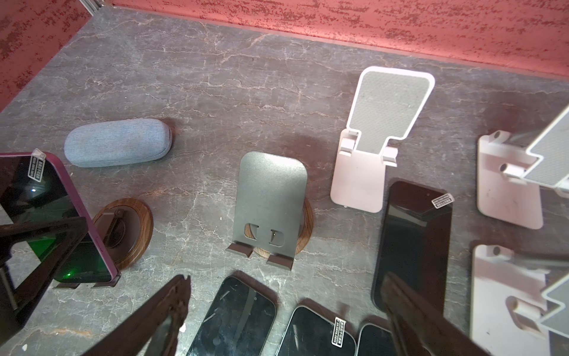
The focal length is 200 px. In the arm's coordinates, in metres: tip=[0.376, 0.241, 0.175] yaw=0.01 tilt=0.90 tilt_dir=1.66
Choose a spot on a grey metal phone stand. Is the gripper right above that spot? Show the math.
Grey metal phone stand: at (271, 186)
Going straight down, the gripper lands at: (294, 277)
Error right in the image ≈ -0.014 m
Error up in the image ≈ 0.075 m
Image right, in the arm's axes = (cos(yaw), sin(yaw)) = (cos(0.01), sin(0.01)) = (1.000, 0.010)
Image up, in the arm's axes = (-sin(yaw), cos(yaw)) = (-0.010, 1.000)
Move = error right × image right + error up × image up = -0.014 × (1.000, 0.010) + 0.075 × (-0.010, 1.000) = (-0.015, 0.075) m
New position = tip + move = (0.376, 0.241) + (-0.015, 0.075) = (0.361, 0.316) m
Distance to move = √((-0.015)² + 0.075²) = 0.076 m
Lined up (within 0.02 m)? 0.076 ≥ 0.02, so no
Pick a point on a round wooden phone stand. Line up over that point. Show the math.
Round wooden phone stand: at (125, 221)
Going straight down, the gripper lands at: (294, 277)
Error right in the image ≈ -0.225 m
Error up in the image ≈ 0.065 m
Image right, in the arm's axes = (cos(yaw), sin(yaw)) = (cos(0.01), sin(0.01)) = (1.000, 0.010)
Image up, in the arm's axes = (-sin(yaw), cos(yaw)) = (-0.010, 1.000)
Move = error right × image right + error up × image up = -0.225 × (1.000, 0.010) + 0.065 × (-0.010, 1.000) = (-0.226, 0.063) m
New position = tip + move = (0.376, 0.241) + (-0.226, 0.063) = (0.150, 0.304) m
Distance to move = √((-0.226)² + 0.063²) = 0.235 m
Lined up already (within 0.02 m)? 0.235 ≥ 0.02, so no
